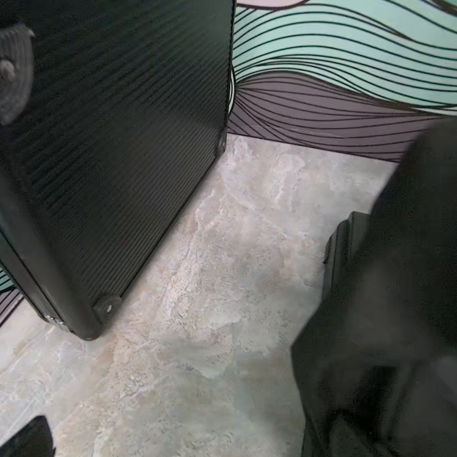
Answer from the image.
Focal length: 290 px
Based on the wrist camera, what up or down move of the end effector aligns it with the black case seen at (55, 107)? Roughly is fine.
Answer: Up: 3 in
